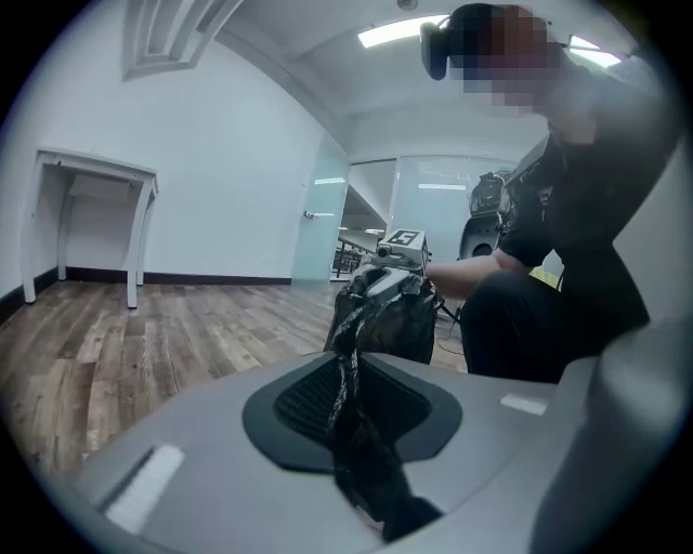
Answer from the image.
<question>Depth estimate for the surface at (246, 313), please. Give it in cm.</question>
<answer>about 100 centimetres</answer>
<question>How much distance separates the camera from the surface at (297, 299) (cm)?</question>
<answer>about 161 centimetres</answer>
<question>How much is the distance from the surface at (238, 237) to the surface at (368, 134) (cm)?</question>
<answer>about 283 centimetres</answer>
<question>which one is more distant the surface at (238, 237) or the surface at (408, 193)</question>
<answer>the surface at (408, 193)</answer>
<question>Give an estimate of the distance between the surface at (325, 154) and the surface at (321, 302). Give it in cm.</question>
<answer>about 225 centimetres</answer>
